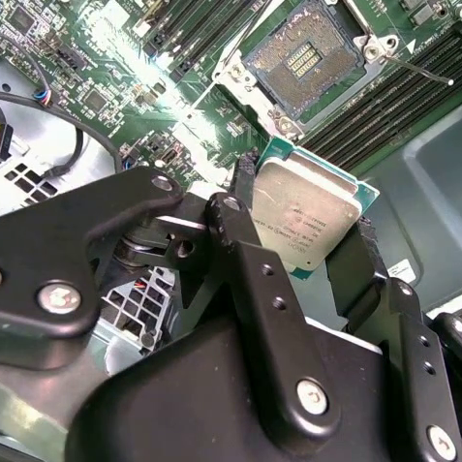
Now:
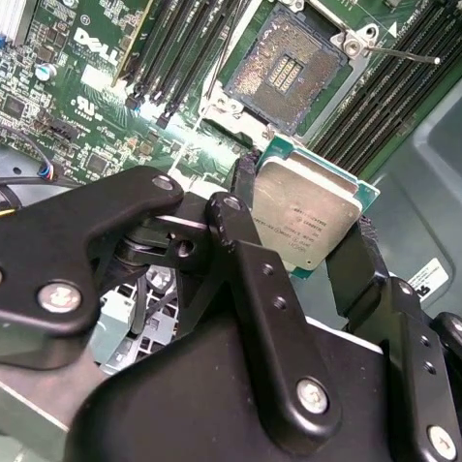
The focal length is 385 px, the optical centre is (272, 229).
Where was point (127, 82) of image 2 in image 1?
[150, 27]
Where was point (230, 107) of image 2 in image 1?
[244, 78]
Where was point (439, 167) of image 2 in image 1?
[423, 180]
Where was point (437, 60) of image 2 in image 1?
[450, 81]
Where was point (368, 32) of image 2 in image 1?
[388, 42]
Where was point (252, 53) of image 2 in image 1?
[278, 32]
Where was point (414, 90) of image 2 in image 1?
[415, 106]
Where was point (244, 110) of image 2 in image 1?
[256, 85]
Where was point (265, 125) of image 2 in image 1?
[273, 104]
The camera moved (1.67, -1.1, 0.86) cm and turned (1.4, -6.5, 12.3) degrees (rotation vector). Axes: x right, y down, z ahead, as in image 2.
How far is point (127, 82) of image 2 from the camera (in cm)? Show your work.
Match in image 1: (150, 27)
Lens distortion: small
Without the rotation = (150, 27) rotated by (-1.4, 6.5, -12.3) degrees = (160, 70)
Shift in x = 160 - 127 = 33 px
Pixels from centre = 160 - 272 = -112 px
Depth = (focal length × move right - pixels from centre × move ahead) / shift = (385 × 1.67 - (-112) × 0.86) / 33 = (642.95 - (-96.32)) / 33 = 739.27 / 33 = 22.4 cm
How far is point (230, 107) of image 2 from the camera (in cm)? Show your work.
Match in image 1: (244, 78)
Lens distortion: small
Without the rotation = (244, 78) rotated by (-1.4, 6.5, -12.3) degrees = (257, 94)
Shift in x = 257 - 230 = 27 px
Pixels from centre = 257 - 272 = -15 px
Depth = (focal length × move right - pixels from centre × move ahead) / shift = (385 × 1.67 - (-15) × 0.86) / 27 = (642.95 - (-12.9)) / 27 = 655.85 / 27 = 24.3 cm
